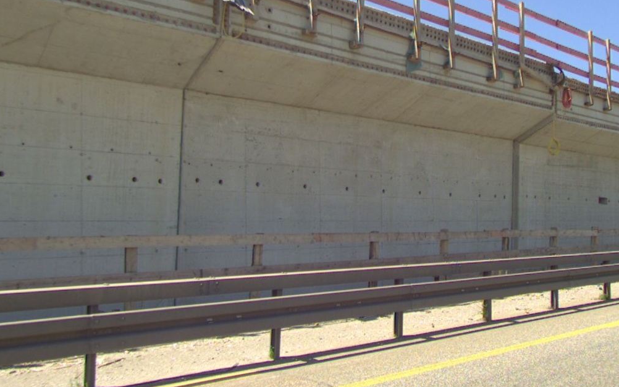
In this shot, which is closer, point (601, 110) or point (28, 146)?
point (28, 146)

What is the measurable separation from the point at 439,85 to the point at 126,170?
6.65 metres

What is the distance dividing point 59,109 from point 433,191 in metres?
8.52

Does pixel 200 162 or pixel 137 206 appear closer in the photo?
pixel 137 206

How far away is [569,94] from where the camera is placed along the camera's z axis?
16.2 meters

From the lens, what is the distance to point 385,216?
13.1 metres

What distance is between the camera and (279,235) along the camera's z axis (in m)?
11.3

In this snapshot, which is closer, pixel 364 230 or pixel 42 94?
pixel 42 94

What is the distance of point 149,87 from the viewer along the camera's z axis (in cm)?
977

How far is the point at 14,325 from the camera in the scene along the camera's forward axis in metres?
8.31

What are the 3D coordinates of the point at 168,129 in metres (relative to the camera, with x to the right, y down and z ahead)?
(-2.29, -0.99, 9.93)

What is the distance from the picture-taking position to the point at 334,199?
1220 cm

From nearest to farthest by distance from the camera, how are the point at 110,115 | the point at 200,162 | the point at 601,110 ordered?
the point at 110,115
the point at 200,162
the point at 601,110

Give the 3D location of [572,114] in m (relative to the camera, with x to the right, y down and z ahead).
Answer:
(6.96, -1.99, 16.32)

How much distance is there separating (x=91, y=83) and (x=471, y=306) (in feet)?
22.7

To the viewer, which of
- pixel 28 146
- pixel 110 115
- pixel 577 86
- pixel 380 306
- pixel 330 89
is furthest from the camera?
pixel 577 86

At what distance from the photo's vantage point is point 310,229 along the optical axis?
11.8 metres

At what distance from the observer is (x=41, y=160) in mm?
8662

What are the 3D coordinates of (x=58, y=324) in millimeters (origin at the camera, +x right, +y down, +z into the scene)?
(-3581, 1802, 8662)

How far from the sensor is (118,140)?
9.38 m

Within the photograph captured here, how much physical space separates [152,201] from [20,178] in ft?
6.54

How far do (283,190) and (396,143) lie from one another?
3.31 meters

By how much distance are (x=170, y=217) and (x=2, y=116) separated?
2829 mm
